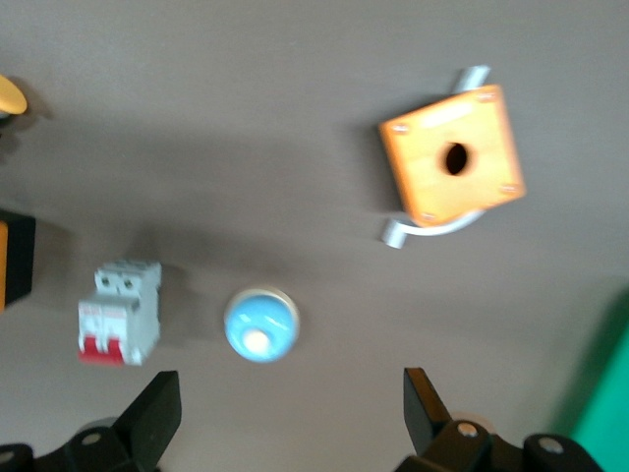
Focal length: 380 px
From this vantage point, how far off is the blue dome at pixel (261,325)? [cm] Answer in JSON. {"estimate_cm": 30.7}
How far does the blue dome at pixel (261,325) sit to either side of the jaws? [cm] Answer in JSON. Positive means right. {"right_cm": -3.2}
